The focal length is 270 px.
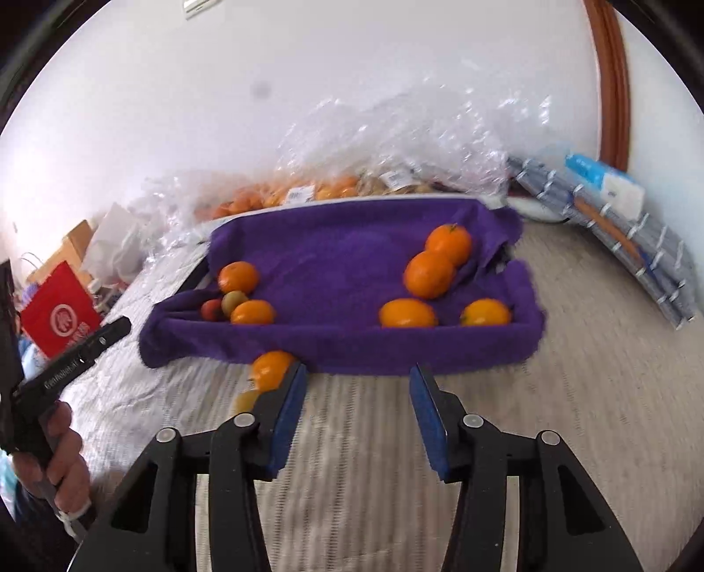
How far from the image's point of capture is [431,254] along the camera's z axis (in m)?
0.205

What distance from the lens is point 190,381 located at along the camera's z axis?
0.655 ft

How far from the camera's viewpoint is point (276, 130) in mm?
412

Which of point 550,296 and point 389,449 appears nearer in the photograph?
point 389,449

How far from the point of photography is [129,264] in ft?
1.502

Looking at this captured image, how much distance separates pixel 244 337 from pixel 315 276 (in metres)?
0.108

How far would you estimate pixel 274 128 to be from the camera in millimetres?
409

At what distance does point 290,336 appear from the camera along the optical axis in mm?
177

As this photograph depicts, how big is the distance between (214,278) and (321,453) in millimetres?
231

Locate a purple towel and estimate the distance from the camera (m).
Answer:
(334, 260), 0.286 m

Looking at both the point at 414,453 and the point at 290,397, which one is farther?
the point at 414,453

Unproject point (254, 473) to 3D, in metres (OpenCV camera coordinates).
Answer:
(-0.029, 0.049, 0.060)

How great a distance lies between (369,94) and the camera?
0.359 meters

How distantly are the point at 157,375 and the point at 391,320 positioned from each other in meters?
0.230

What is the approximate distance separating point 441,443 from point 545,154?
1.128 ft

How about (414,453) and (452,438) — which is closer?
(452,438)

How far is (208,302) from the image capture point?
236 mm

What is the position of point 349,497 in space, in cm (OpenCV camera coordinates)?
(-0.5, 11.2, 12.3)
